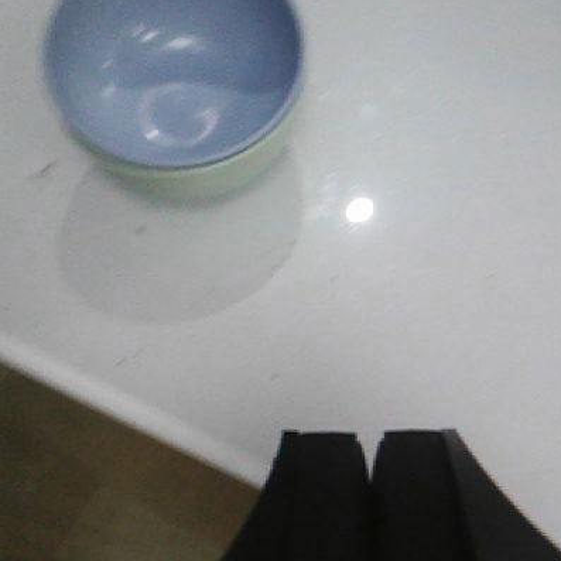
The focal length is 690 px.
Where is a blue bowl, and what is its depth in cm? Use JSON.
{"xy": [171, 68], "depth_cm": 43.1}
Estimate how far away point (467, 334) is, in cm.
37.9
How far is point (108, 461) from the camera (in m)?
1.13
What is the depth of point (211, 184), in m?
0.38
